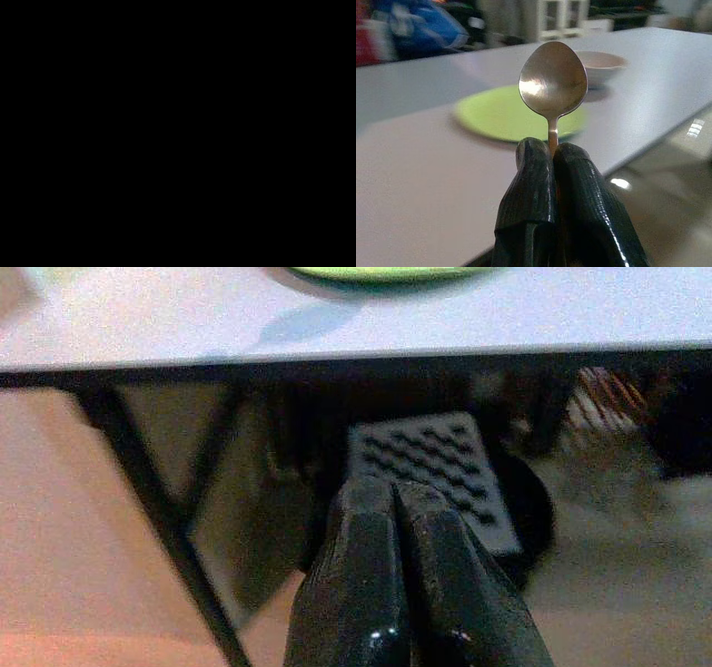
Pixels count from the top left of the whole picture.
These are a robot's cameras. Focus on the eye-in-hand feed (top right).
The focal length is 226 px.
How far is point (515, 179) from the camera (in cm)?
7.6
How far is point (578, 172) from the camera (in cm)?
6.9
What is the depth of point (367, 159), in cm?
31.1
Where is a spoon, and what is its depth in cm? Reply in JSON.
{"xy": [553, 80], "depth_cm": 13.1}
